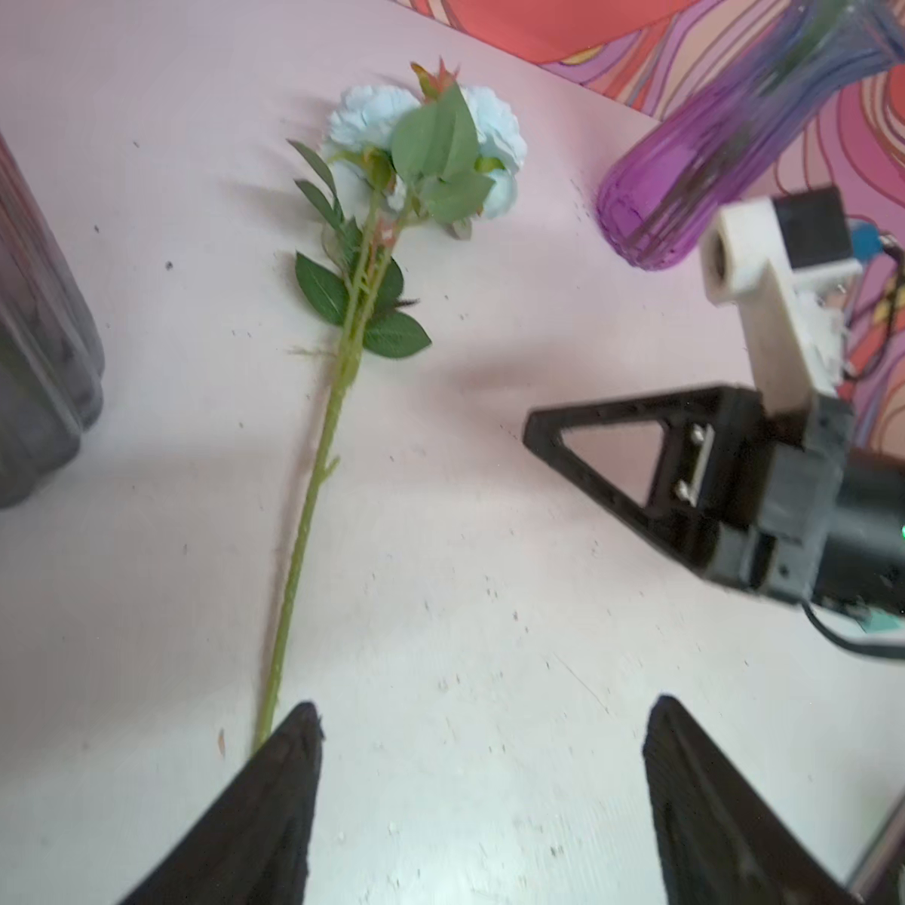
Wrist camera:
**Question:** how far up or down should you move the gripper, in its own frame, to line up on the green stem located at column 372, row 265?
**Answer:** The TCP, moving up or down in the tool frame to center on the green stem located at column 372, row 265, needs to go 4.3 cm up.

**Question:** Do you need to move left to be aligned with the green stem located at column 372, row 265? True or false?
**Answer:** true

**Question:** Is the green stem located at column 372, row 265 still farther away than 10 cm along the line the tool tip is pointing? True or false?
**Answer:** true

